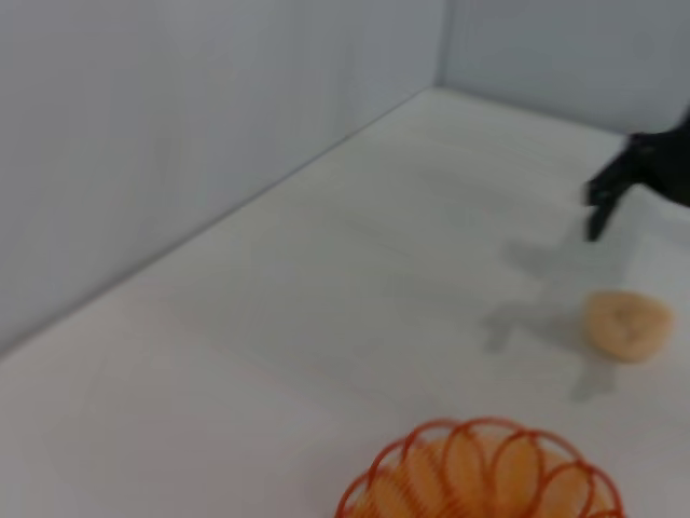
Find the distance between the basket near column 483, row 476 and the camera. In centimetres, please. Round it.
39 cm

Which has the lower depth value, the spot at pixel column 570, row 476 or the pastry near column 629, row 324?
the spot at pixel column 570, row 476

the camera and the spot at pixel column 26, row 56 more than 20 cm apart? Reply YES or NO.
YES

camera to the spot at pixel column 395, row 315 distance pls
In centimetres, please. Round it.
52 cm

Camera distance of the spot at pixel column 248, row 472 (centimetres)? Round it.
39 cm

How big is the depth gap between the spot at pixel column 265, row 167 and the spot at pixel column 414, row 329 (centimetres)? Round it.
14 cm

From the camera, how far is the spot at pixel column 197, row 462 (centimetres)? Round it.
39 cm

